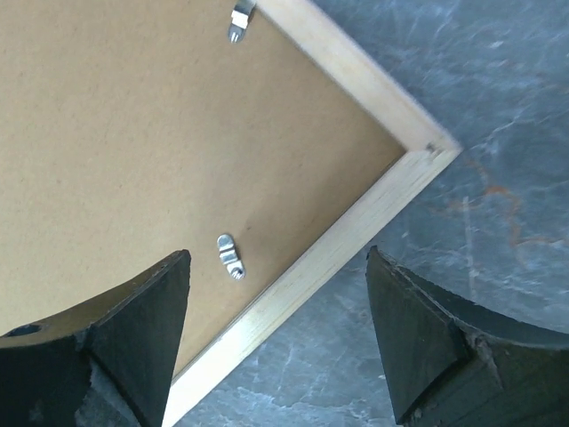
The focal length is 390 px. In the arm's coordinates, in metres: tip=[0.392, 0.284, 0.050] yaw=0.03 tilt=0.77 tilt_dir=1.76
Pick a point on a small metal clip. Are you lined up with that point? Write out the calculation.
Small metal clip: pixel (227, 248)
Where the gripper would land if lowered vertically: (289, 241)
Error right in the image ≈ -0.031 m
Error up in the image ≈ -0.004 m
Image right, in the arm's axes = (cos(yaw), sin(yaw)) = (cos(0.03), sin(0.03)) = (1.000, 0.030)
Image up, in the arm's axes = (-sin(yaw), cos(yaw)) = (-0.030, 1.000)
Move = error right × image right + error up × image up = -0.031 × (1.000, 0.030) + (-0.004) × (-0.030, 1.000) = (-0.031, -0.005) m
Goal = tip + move = (0.392, 0.284) + (-0.031, -0.005) = (0.361, 0.279) m
Distance to move = √((-0.031)² + (-0.005)²) = 0.031 m
Lined up (within 0.02 m)? 0.031 ≥ 0.02, so no
